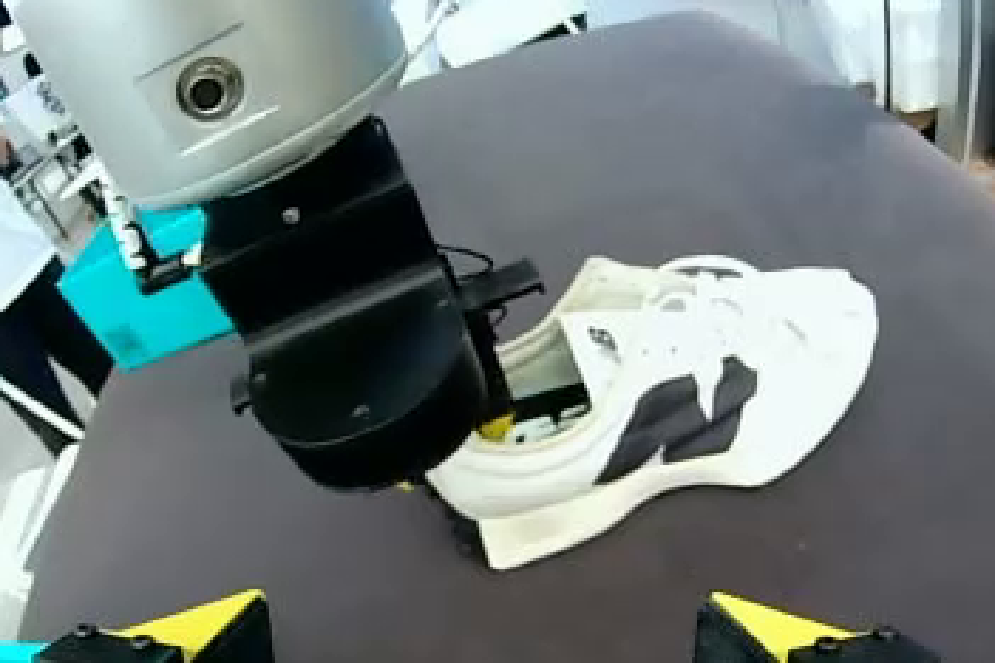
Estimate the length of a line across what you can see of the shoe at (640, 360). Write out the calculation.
Real size ≈ 12.5 cm
Edge pixels: (608, 262), (682, 485)
Apparent size = √((682 − 608)² + (485 − 262)²) = 235 px
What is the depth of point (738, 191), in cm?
50.5
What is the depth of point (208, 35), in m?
0.100
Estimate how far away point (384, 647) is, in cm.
31.2
